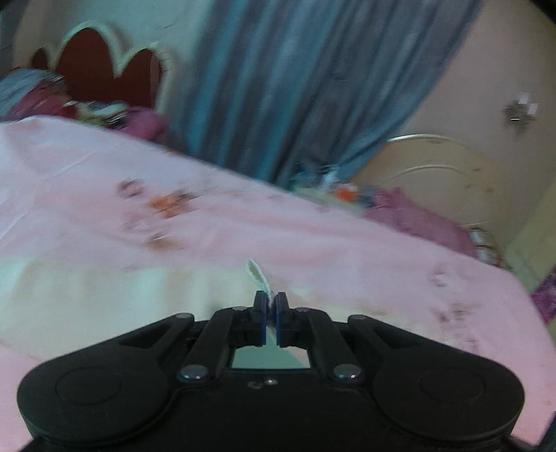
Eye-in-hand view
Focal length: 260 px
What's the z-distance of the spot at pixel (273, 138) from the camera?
Depth: 1.434 meters.
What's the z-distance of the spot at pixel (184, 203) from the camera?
Depth: 0.365 meters.
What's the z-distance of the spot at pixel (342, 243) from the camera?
Depth: 0.441 meters.
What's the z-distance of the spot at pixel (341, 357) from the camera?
Depth: 0.067 meters.
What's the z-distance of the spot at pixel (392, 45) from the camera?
Depth: 1.074 meters.
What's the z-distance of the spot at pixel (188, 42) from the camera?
Depth: 1.131 meters.
